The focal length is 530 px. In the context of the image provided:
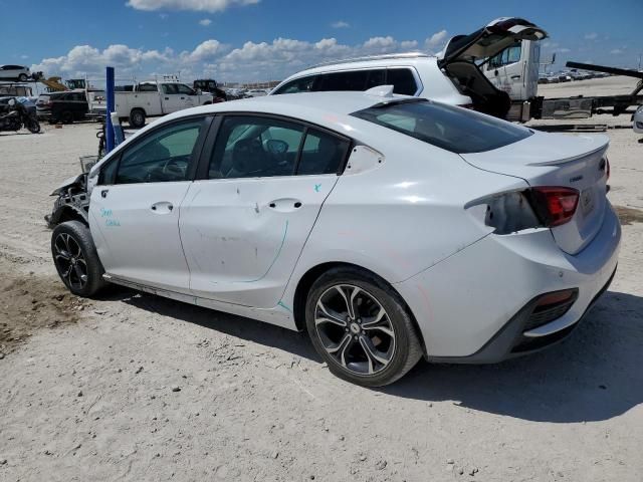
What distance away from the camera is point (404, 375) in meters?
2.93

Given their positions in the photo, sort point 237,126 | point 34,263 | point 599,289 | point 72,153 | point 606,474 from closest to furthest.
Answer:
point 606,474 → point 599,289 → point 237,126 → point 34,263 → point 72,153

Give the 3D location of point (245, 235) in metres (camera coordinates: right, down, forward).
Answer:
(-0.46, -0.03, 3.19)

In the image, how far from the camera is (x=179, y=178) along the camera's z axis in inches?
145

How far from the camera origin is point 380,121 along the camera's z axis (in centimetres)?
304

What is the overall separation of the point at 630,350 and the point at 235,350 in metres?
2.49

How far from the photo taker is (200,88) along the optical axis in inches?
1421

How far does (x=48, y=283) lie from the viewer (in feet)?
16.6

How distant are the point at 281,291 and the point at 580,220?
165cm

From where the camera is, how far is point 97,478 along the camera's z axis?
2.48m

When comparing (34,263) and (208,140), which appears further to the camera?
(34,263)

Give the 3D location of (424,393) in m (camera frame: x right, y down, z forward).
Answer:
(0.57, 0.85, 2.95)

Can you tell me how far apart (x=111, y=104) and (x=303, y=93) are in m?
4.37

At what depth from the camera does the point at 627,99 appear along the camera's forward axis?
15438 mm

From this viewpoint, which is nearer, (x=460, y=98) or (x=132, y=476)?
(x=132, y=476)

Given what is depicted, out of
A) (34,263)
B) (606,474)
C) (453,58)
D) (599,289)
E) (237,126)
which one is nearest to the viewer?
(606,474)

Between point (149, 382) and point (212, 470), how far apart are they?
98 centimetres

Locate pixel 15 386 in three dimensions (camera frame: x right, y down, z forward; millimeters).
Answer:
(-1915, 909, 3322)

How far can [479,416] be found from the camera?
2729 millimetres

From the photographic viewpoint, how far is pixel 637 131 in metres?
11.3

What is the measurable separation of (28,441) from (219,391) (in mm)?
1007

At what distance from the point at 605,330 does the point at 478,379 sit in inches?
41.3

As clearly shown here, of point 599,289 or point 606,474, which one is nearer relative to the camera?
point 606,474
